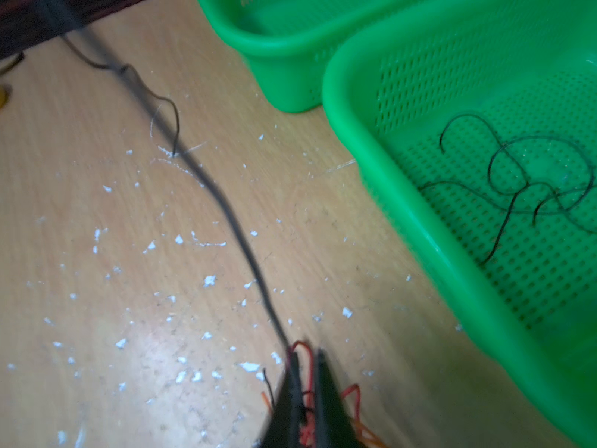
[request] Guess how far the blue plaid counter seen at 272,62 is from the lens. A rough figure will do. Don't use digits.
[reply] Can't see any blue plaid counter
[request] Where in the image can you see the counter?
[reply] 74,232
